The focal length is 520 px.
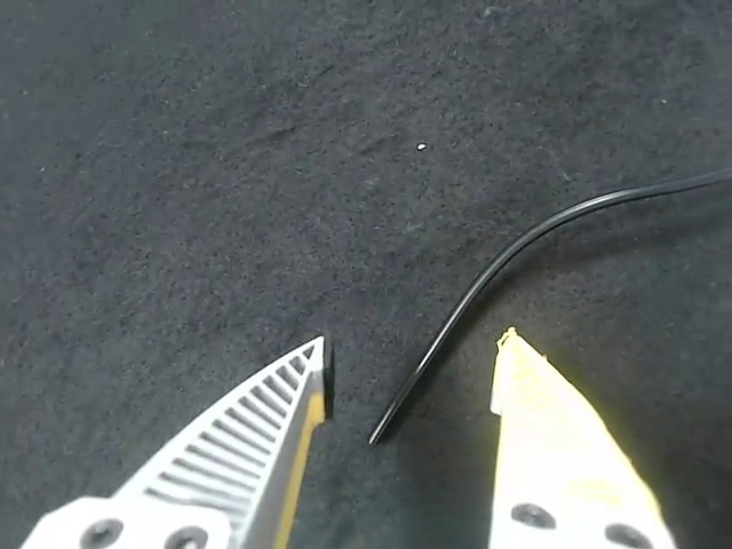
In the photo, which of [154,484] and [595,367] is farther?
[595,367]

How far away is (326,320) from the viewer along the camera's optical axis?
0.152 metres

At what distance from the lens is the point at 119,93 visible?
184 millimetres

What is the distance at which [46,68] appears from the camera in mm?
193

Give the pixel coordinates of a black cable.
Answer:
[488, 271]

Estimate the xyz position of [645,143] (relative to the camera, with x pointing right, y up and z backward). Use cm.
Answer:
(8.2, 3.5, -14.6)

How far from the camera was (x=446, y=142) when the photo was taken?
0.157 metres

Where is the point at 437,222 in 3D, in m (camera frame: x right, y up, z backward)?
(0.025, 0.013, -0.152)

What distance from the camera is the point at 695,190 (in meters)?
0.141

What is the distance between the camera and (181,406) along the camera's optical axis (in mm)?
154

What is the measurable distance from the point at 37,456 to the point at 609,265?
0.577 ft

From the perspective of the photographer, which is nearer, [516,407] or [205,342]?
[516,407]

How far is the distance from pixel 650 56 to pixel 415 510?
0.471 ft

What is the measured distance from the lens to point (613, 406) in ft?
0.435

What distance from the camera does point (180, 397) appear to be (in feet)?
0.508

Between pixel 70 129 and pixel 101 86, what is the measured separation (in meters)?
0.019

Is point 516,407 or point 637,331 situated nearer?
point 516,407

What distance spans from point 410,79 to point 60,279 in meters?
0.131
